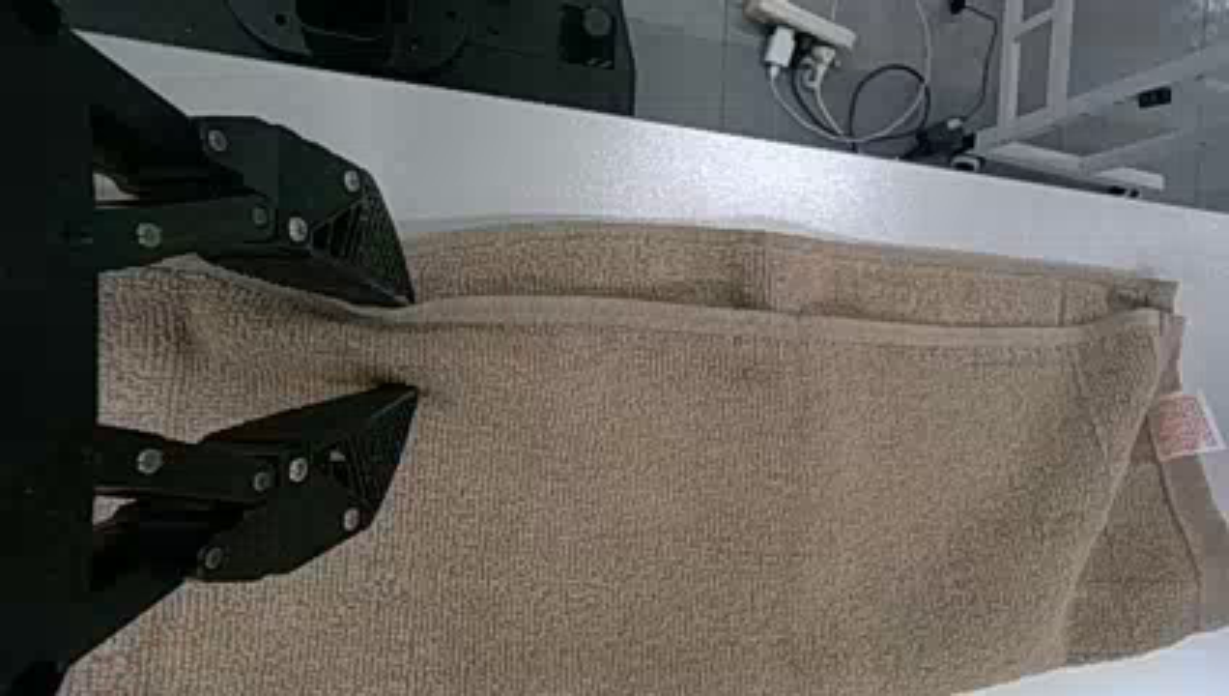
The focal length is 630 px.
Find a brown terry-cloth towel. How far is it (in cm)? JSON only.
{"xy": [731, 500], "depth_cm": 22.8}
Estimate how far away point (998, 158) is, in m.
1.186
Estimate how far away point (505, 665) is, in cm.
20.4
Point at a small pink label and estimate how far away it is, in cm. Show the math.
Pixel: (1184, 427)
Edges: (1178, 392), (1191, 454)
Size in the image = √((1191 - 1178)² + (454 - 392)²) = 63 px
Actual size ≈ 2.8 cm
Depth = focal length · actual size / size in the image = 630 · 2.8 / 63 = 28.0 cm
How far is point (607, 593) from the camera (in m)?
0.216
